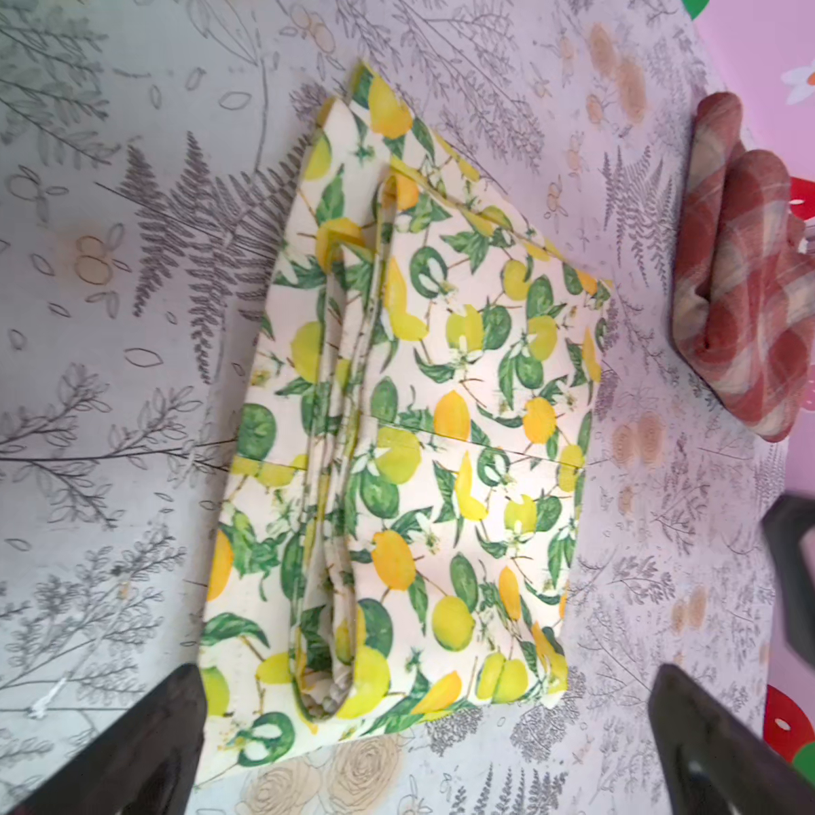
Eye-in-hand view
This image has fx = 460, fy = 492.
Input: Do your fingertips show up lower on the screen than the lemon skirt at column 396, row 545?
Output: yes
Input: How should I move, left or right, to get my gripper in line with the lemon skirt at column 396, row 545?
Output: left
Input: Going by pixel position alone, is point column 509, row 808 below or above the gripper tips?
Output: below
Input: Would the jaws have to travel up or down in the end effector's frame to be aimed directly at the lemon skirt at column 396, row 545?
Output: down
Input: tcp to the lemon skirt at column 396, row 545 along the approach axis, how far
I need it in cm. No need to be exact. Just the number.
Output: 9
